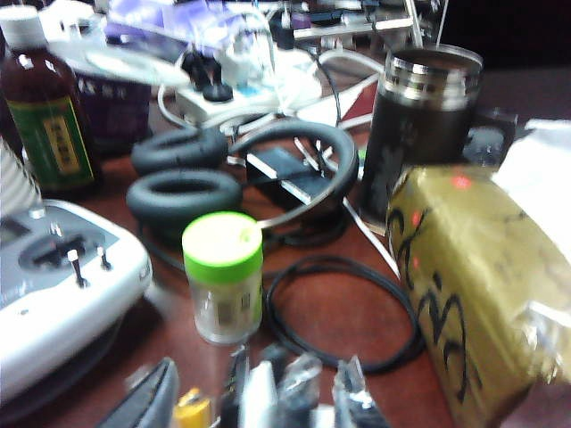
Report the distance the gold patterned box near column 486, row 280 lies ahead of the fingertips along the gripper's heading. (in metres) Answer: 0.11m
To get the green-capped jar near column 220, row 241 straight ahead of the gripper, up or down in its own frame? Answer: Down
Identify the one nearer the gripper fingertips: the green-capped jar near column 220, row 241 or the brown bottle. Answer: The green-capped jar
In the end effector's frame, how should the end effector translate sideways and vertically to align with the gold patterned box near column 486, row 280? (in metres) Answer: 0.11m right / 0.07m down
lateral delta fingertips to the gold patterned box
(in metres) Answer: 0.11m right
